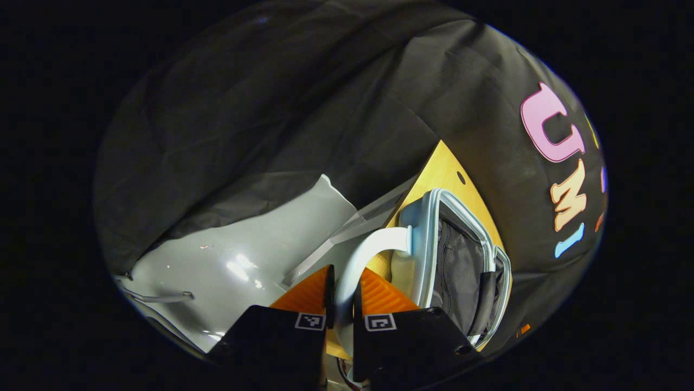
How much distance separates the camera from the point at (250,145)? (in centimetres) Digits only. 41.0
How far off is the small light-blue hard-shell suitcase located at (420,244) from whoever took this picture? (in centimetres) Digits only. 13.9
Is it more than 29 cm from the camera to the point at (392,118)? Yes.
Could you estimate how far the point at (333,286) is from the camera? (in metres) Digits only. 0.100
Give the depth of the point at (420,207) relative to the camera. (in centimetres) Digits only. 17.0
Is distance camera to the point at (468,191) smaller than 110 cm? Yes.
